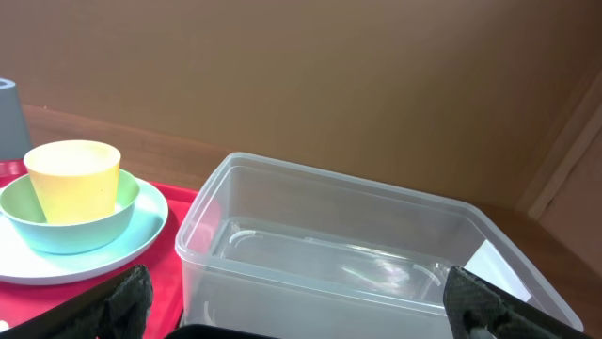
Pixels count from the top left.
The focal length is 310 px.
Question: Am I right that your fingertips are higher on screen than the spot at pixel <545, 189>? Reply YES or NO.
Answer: NO.

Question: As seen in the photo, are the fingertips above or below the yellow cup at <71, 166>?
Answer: The fingertips appear below the yellow cup at <71, 166> in the photo.

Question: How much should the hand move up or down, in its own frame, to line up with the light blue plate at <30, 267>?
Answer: Shift 12.3 cm down.

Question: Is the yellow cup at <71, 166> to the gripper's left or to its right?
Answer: I'm going with left.

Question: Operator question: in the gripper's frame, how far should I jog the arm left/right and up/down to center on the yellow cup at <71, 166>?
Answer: Move 22.0 cm left and 4.8 cm down.

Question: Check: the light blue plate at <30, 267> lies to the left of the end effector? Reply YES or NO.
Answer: YES

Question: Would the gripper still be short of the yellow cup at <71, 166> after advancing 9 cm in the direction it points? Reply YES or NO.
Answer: YES

